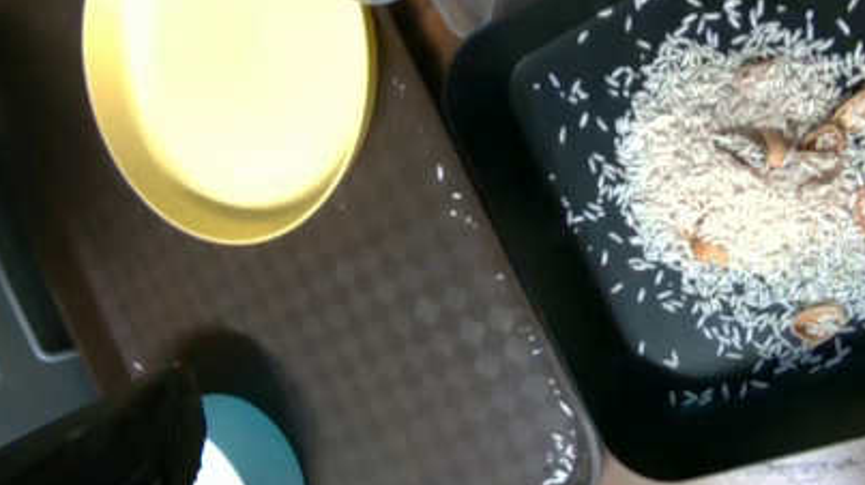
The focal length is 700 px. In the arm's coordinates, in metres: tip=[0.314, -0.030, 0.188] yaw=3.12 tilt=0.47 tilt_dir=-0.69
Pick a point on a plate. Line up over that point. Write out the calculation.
Plate: at (226, 37)
Going straight down, the gripper lands at: (725, 198)
Offset right in the picture ≈ -0.252 m
Offset up in the picture ≈ 0.066 m
Picture right, in the arm's axes = (cos(yaw), sin(yaw)) = (cos(3.12), sin(3.12)) = (-1.000, 0.022)
Picture up, in the arm's axes = (-sin(yaw), cos(yaw)) = (-0.022, -1.000)
Move = offset right × picture right + offset up × picture up = -0.252 × (-1.000, 0.022) + 0.066 × (-0.022, -1.000) = (0.251, -0.072) m
Goal = tip + move = (0.314, -0.030) + (0.251, -0.072) = (0.565, -0.102) m
Length of the move = √(0.251² + (-0.072)²) = 0.261 m
Lined up before the move (within 0.02 m)? 0.261 ≥ 0.02, so no
